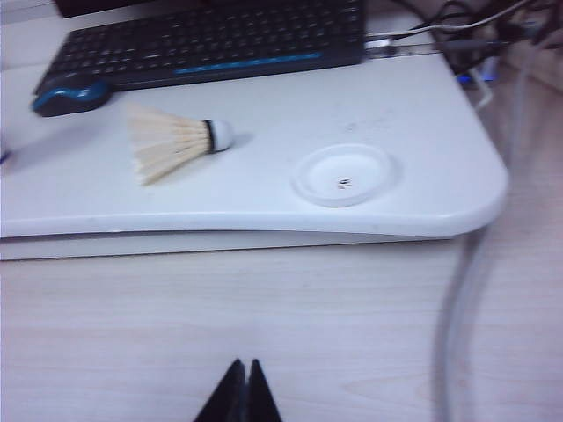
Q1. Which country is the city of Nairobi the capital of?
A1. Nairobi is the capital of Kenya.

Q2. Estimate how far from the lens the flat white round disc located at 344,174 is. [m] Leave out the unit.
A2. 0.290

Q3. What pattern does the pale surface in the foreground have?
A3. A faint wood grain

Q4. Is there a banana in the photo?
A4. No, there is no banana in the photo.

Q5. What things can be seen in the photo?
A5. Keyboard, mouse, shuttlecock, round white disc, cables

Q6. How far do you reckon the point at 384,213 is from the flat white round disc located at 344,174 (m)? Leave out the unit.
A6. 0.049

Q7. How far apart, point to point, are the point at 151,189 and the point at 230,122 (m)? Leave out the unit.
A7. 0.112

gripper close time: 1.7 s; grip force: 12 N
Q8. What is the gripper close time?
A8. 1.7 s

